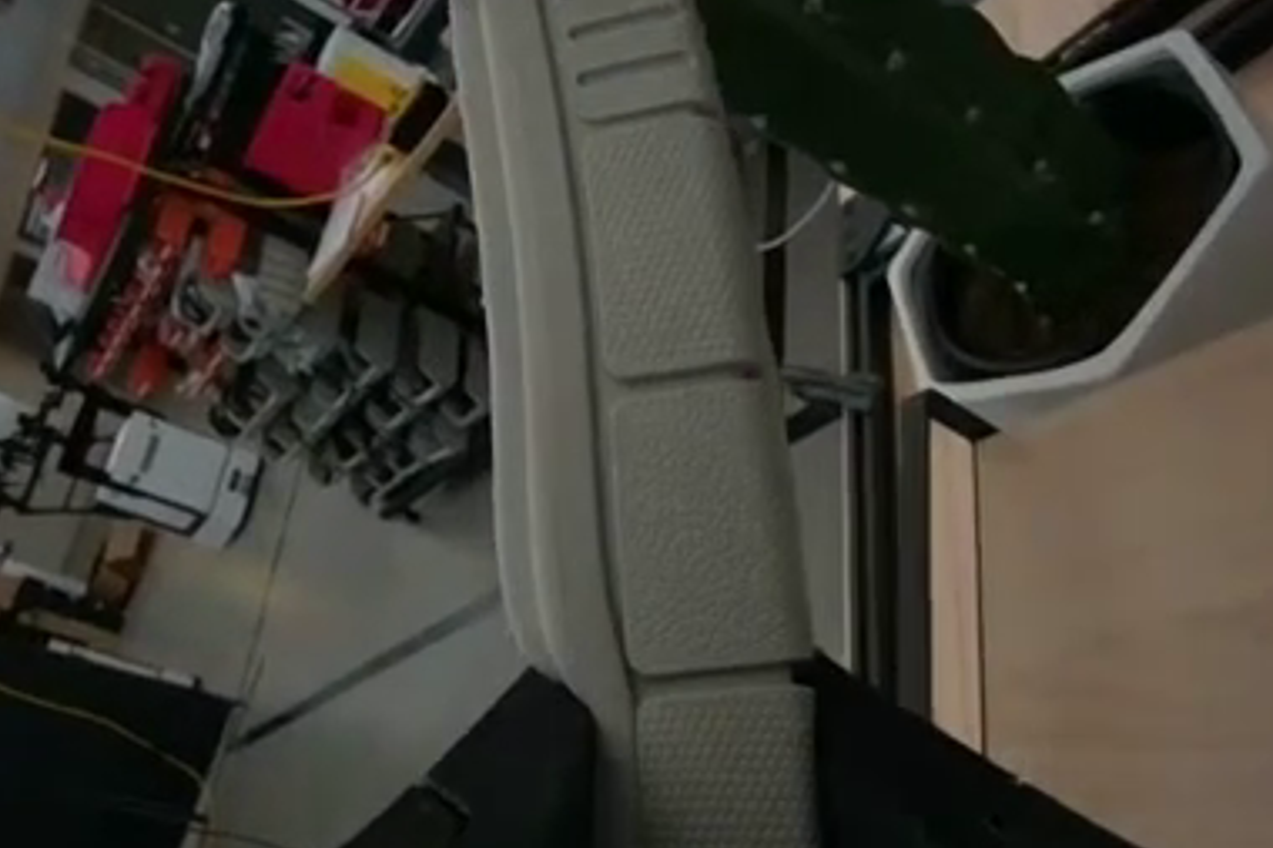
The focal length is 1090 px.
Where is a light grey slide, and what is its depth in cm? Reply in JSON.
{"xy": [648, 527], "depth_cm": 9.1}
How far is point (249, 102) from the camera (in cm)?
292.5
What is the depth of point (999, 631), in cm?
32.4
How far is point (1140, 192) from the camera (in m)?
0.365
